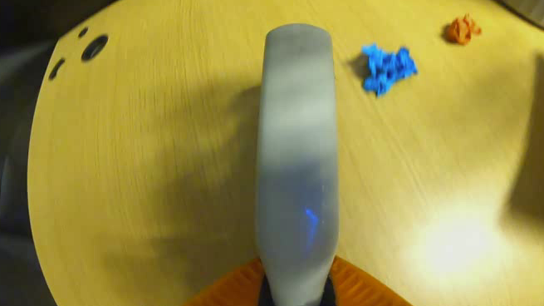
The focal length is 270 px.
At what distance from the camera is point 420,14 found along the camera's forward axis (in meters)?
0.213

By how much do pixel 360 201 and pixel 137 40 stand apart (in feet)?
0.990

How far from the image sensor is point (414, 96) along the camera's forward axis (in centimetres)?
19.2

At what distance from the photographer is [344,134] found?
195 millimetres

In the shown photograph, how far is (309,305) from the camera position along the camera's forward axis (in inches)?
3.65

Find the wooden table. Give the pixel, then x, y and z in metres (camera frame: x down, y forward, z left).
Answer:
[160,165], at (0.013, 0.209, 0.093)

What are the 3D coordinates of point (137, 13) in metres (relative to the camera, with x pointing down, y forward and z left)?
(-0.204, 0.276, 0.185)

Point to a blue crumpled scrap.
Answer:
[386, 67]

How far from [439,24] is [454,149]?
15.6 cm

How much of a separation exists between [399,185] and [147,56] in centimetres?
28.0

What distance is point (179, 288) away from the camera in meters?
0.183

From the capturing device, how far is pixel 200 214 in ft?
0.642

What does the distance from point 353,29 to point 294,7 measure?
0.227ft

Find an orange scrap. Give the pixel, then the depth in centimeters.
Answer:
[463, 30], 19.4 centimeters

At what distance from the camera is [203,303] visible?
0.299 feet

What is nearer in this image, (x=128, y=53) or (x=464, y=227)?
(x=464, y=227)

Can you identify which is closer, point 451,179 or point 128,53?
point 451,179

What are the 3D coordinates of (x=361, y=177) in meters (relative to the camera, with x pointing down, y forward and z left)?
(0.021, 0.186, -0.065)

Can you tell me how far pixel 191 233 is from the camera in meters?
0.193

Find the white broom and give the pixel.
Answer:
(295,157)
